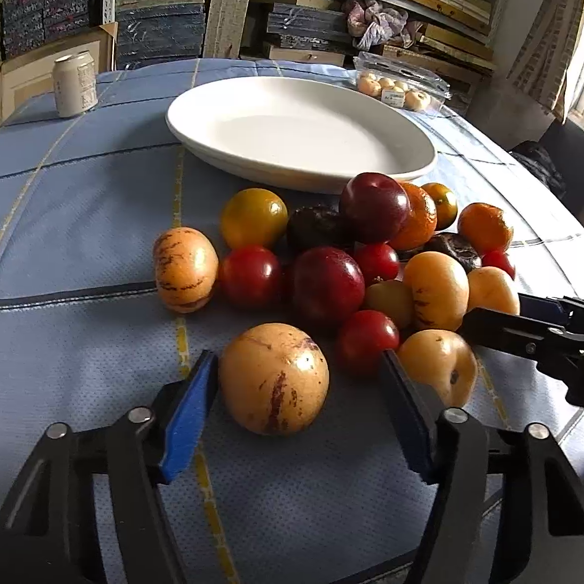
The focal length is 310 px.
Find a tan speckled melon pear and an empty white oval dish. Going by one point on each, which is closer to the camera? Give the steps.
Tan speckled melon pear: at (274, 379), depth ≈ 9.9 cm
Empty white oval dish: at (248, 103), depth ≈ 30.9 cm
Comparison: 9.9 < 30.9
Answer: tan speckled melon pear
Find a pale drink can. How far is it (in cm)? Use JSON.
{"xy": [75, 84], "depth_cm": 25.4}
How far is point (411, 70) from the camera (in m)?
0.43
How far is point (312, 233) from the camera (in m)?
0.17
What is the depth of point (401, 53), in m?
1.04
